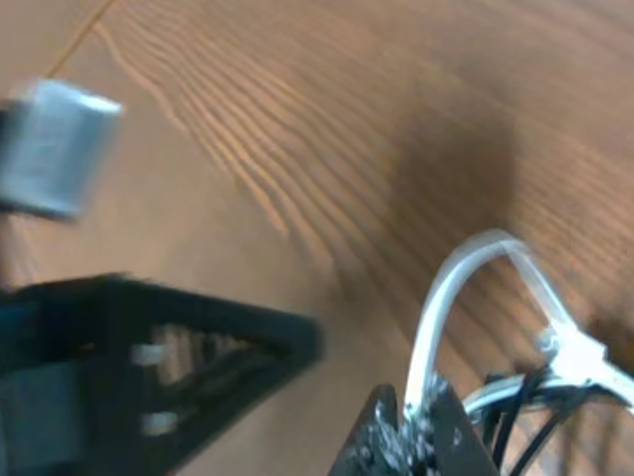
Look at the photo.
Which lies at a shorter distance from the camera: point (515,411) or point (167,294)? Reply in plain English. Looking at point (515,411) and point (167,294), the camera sits closer to point (167,294).
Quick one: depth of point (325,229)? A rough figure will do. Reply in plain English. The camera sees point (325,229) at a depth of 35 cm.
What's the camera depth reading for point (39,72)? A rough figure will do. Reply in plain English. Point (39,72) appears at a camera distance of 69 cm.
